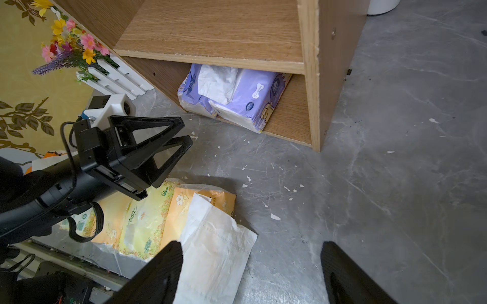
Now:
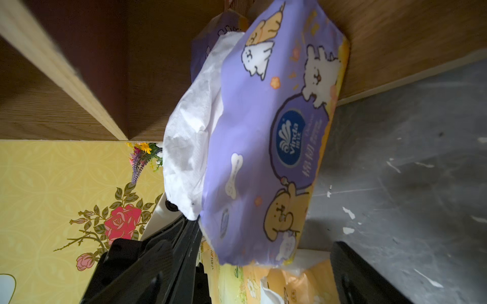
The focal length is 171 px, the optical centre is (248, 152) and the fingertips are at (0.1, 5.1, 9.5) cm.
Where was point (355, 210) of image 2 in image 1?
[251, 178]
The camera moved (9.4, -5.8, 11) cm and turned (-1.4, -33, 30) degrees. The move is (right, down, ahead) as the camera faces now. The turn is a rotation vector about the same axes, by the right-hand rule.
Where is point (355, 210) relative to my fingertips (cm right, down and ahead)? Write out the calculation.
Match in image 1: (251, 178)
Lens distortion: small
Without the rotation = (251, 178) rotated by (1.4, 33, -30) degrees = (374, 143)
Shift in y = 143 - 210 = -67 px
Pixels from centre = 143 - 152 = -9 px
Depth = (focal length * move down - pixels from centre * move ahead) / shift = (171 * (-5.8) - (-9) * 11) / (-67) = (-991.8 - (-99)) / (-67) = -892.8 / (-67) = 13.3 cm
Right of the camera ≈ 8.3 cm
Down from the camera ≈ 4.2 cm
Offset = (right, down, depth) - fingertips = (8.3, 4.2, 13.3) - (0.1, 5.1, 9.5) = (8.2, -0.9, 3.8) cm
Would the fingertips close on that exact spot? no
